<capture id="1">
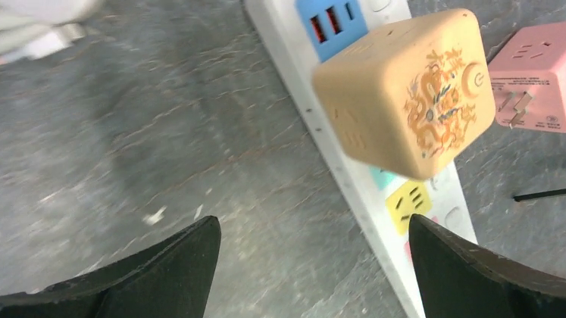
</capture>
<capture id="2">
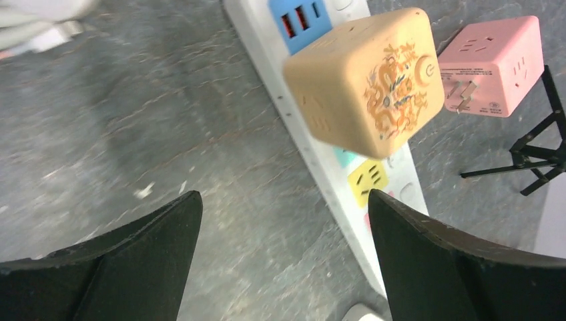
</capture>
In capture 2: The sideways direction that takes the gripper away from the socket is left.
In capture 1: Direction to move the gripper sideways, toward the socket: right.
